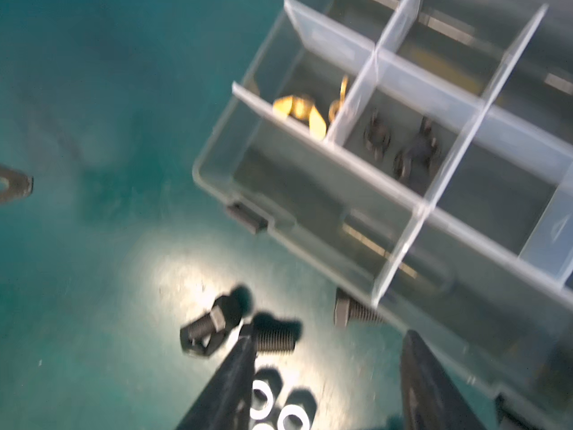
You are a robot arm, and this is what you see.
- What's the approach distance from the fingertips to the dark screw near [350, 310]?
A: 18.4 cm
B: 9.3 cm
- B
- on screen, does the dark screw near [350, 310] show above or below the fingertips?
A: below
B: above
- B
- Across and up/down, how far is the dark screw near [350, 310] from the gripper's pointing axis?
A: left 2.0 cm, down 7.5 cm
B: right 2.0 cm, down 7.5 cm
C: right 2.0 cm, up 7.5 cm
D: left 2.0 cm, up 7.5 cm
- B
